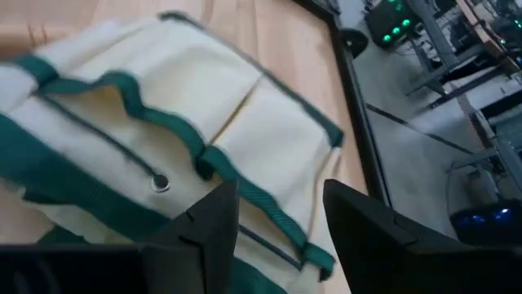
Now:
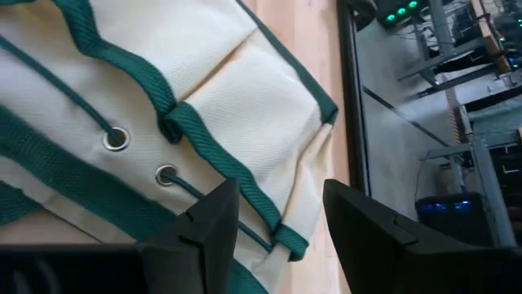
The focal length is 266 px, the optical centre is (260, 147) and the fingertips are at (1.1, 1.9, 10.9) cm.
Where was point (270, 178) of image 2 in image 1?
[292, 201]
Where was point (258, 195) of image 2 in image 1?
[283, 217]
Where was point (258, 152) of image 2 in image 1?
[279, 179]
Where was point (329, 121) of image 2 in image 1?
[337, 144]
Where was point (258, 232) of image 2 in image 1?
[288, 252]
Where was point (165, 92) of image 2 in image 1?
[197, 139]
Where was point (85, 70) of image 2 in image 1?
[135, 131]
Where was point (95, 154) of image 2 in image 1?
[145, 197]
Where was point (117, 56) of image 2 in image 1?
[158, 116]
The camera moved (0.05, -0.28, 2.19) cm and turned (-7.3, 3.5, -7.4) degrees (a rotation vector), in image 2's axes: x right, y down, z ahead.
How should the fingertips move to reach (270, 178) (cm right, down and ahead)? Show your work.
In image 1: (292, 201)
Lens distortion: small
Without the rotation = (292, 201) rotated by (7.3, -3.5, 7.4) degrees = (270, 169)
Disparity in y = 169 - 178 = -9 px, too small to triangulate
Depth by eye ≈ 14.0 cm
Right of the camera = (x - centre x) · depth / focal length = (270 - 260) · 14.0 / 266 = 0.5 cm
Down from the camera = (y - centre y) · depth / focal length = (178 - 147) · 14.0 / 266 = 1.6 cm
Offset = (right, down, depth) - fingertips = (0.5, 1.6, 14.0) - (1.1, 1.9, 10.9) = (-0.6, -0.3, 3.1) cm
Between the fingers? no
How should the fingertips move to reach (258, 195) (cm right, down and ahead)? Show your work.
In image 1: (283, 217)
Lens distortion: small
Without the rotation = (283, 217) rotated by (7.3, -3.5, 7.4) degrees = (260, 183)
Disparity in y = 183 - 195 = -12 px
Pixels from centre = 183 - 147 = 36 px
Depth = (focal length · move down - pixels from centre · move ahead) / disparity = (266 · (-0.28) - 36 · 2.19) / (-12) = (-74.48 - 78.84) / (-12) = -153.32 / (-12) = 12.8 cm
Right of the camera = (x - centre x) · depth / focal length = (258 - 260) · 12.8 / 266 = -0.1 cm
Down from the camera = (y - centre y) · depth / focal length = (195 - 147) · 12.8 / 266 = 2.3 cm
Offset = (right, down, depth) - fingertips = (-0.1, 2.3, 12.8) - (1.1, 1.9, 10.9) = (-1.2, 0.4, 1.9) cm
Between the fingers? no
